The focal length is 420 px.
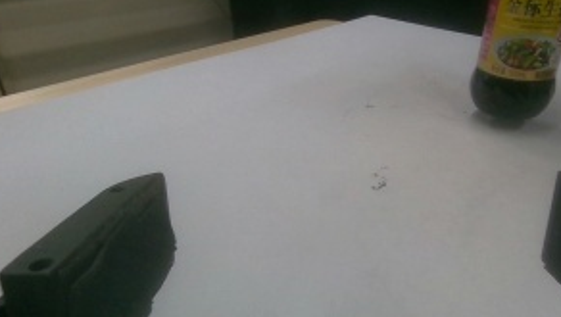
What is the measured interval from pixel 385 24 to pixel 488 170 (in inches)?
17.48

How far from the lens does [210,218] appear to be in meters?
0.251

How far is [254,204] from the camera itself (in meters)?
0.260

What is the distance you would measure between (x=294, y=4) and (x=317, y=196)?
1.089 metres

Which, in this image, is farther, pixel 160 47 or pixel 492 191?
pixel 160 47

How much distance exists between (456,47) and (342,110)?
273mm

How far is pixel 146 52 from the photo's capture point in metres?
1.705

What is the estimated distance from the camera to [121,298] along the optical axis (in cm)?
7.1

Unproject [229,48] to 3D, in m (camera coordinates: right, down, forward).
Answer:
(-0.072, -0.159, 0.616)

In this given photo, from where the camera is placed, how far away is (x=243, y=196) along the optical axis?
267 mm

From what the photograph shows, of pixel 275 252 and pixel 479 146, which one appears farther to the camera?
pixel 479 146

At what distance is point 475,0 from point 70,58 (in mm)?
1313

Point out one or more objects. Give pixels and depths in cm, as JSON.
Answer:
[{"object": "dark sauce bottle", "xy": [525, 24], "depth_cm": 28.4}]

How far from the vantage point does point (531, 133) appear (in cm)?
33.3

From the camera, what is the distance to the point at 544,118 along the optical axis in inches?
14.15

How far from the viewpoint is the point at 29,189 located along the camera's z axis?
0.282 m

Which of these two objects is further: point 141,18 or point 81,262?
point 141,18

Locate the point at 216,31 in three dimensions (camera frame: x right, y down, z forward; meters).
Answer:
(-0.287, -0.577, 1.926)
